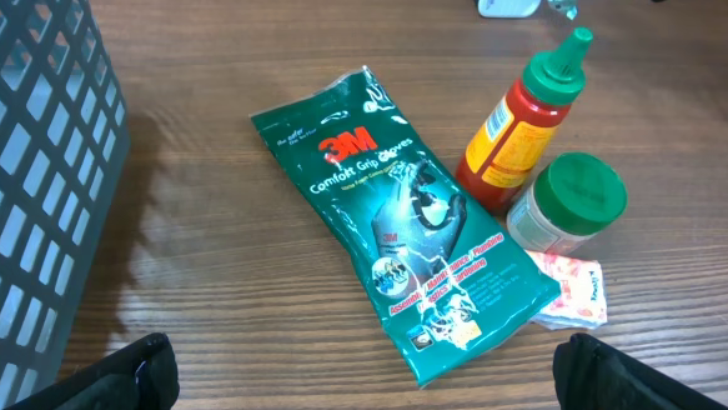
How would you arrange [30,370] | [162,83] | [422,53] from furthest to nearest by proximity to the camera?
1. [422,53]
2. [162,83]
3. [30,370]

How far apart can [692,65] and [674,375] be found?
1.442ft

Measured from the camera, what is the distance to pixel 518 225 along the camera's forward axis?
343 millimetres

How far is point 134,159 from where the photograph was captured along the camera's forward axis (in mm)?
380

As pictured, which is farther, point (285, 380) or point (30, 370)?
point (285, 380)

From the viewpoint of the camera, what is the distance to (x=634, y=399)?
7.0 centimetres

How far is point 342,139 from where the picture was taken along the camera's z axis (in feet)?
1.282

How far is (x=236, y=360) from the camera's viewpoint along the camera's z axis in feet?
0.995

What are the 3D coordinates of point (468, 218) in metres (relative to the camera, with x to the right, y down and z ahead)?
(0.090, 0.011, 0.347)

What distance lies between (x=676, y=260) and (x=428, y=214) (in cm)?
25.4

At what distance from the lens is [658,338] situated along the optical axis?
343 millimetres

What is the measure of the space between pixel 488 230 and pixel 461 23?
0.327 m

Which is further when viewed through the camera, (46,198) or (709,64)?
(709,64)

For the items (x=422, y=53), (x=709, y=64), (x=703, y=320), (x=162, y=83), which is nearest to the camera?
(x=703, y=320)

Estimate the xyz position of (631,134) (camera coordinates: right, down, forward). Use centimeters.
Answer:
(31.3, -8.3, 46.5)

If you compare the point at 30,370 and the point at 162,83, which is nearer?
the point at 30,370

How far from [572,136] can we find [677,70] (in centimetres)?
22.9

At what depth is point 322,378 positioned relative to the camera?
0.303m

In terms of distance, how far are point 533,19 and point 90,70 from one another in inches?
20.89

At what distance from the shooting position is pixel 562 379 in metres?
0.097

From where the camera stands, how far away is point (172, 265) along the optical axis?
0.335 m

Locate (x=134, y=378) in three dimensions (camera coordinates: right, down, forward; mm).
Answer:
(-45, 34, 80)

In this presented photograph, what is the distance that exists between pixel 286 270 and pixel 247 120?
0.169m
